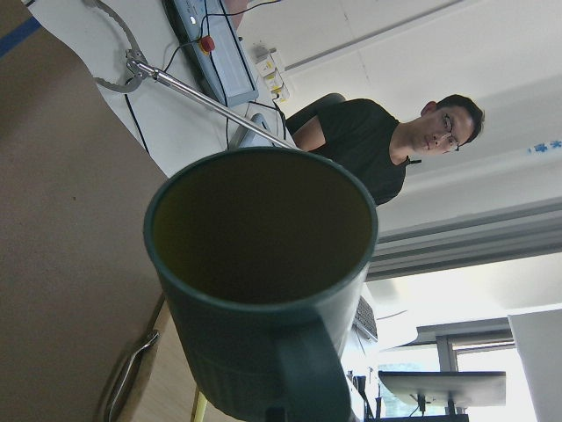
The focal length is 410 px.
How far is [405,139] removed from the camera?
157.8cm

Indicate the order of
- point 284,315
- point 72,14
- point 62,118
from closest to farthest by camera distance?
point 284,315, point 62,118, point 72,14

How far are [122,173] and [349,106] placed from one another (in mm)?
1319

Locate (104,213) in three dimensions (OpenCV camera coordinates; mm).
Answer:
(-172, 0, 397)

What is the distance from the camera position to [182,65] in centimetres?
78.4

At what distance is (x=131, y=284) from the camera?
410 mm

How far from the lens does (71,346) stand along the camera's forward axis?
33.6cm

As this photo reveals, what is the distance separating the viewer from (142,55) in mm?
658

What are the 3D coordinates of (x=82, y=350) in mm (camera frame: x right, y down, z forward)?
(-168, 115, 344)

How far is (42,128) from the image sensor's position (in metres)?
0.352

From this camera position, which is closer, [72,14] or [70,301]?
[70,301]

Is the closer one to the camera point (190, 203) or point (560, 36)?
point (190, 203)

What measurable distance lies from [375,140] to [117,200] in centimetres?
133.7

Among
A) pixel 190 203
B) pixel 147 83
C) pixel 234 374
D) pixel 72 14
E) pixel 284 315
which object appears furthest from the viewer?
pixel 147 83

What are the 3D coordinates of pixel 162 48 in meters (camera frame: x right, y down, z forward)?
(-0.214, -0.297, 0.737)

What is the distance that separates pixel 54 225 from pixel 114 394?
15.7 cm

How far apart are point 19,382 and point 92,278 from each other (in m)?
0.101

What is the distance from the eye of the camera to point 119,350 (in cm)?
38.0

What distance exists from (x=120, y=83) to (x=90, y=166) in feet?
0.899

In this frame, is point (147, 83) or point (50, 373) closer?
point (50, 373)

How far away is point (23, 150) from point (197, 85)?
0.534 meters

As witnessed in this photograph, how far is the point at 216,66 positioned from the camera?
844mm

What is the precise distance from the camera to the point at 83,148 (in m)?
0.389
